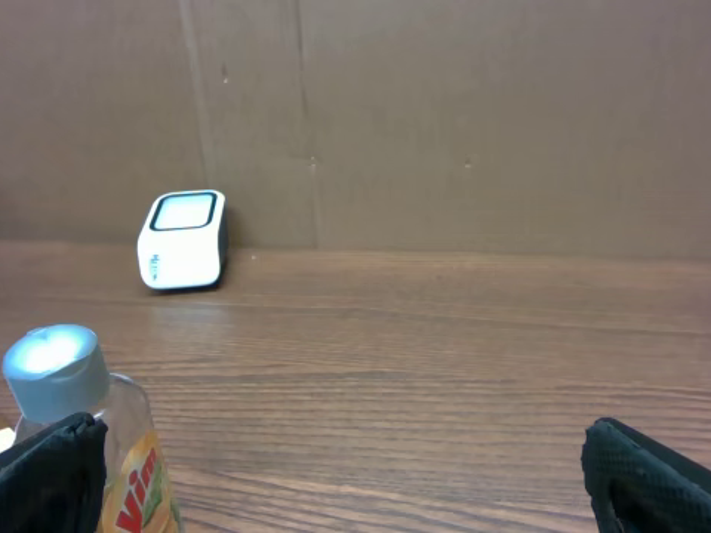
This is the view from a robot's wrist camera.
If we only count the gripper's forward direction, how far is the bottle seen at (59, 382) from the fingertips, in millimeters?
62 millimeters
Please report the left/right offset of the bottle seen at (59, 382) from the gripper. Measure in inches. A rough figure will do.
left by 4 inches
